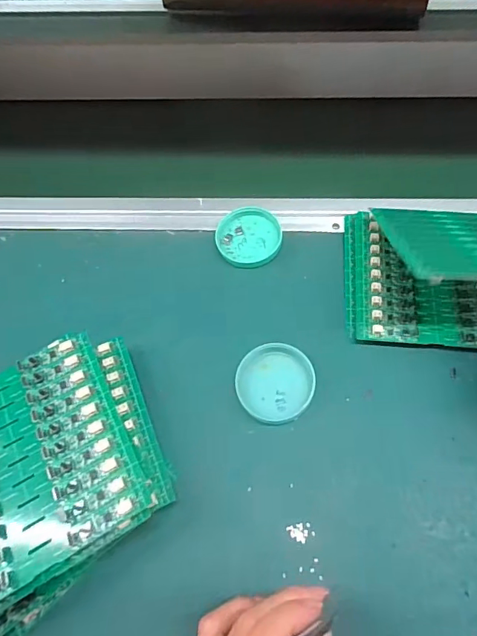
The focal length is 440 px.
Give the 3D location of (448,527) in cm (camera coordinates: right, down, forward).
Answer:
(15.2, 14.6, 32.9)

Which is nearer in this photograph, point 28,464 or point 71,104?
point 28,464

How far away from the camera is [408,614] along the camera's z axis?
311mm

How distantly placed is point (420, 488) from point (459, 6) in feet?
2.709

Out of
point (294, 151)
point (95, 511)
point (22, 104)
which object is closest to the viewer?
point (95, 511)

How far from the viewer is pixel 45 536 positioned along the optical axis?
0.307 metres

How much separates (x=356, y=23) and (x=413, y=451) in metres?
0.652

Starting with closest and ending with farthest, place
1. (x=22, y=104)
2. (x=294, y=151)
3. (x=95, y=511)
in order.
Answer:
(x=95, y=511) → (x=22, y=104) → (x=294, y=151)

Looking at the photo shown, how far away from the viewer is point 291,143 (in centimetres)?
73.8

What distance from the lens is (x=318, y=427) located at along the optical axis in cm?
36.9

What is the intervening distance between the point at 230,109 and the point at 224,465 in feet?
1.916

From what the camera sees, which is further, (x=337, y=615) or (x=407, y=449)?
(x=407, y=449)

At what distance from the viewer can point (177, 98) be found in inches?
27.12

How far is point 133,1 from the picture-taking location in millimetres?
762

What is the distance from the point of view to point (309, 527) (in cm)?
33.8

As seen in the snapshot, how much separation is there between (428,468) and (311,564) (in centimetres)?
11.0

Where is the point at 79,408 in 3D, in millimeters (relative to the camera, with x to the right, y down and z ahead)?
(-111, 61, 340)

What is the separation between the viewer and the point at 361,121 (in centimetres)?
69.3

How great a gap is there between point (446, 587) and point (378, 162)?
1.975 ft

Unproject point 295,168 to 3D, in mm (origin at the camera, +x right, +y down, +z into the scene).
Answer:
(103, -268, 755)

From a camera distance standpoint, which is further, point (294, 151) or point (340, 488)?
point (294, 151)

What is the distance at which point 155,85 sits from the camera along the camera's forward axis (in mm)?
676

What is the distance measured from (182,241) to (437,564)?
34.7 cm
